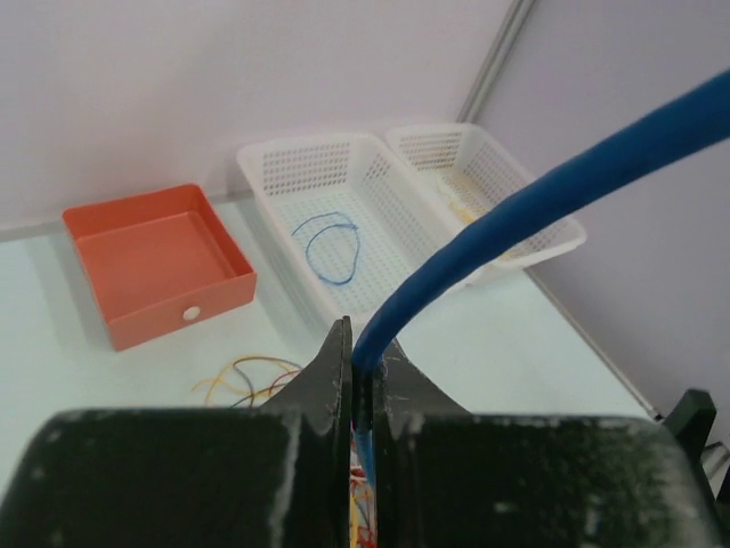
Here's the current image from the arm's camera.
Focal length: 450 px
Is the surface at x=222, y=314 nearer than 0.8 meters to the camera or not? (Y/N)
Y

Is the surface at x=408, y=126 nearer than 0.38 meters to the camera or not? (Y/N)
N

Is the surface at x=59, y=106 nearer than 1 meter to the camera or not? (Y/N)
Y

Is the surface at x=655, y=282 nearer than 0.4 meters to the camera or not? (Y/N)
N

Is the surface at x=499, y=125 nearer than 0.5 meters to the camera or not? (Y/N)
N

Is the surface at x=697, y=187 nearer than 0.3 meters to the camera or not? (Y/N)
N

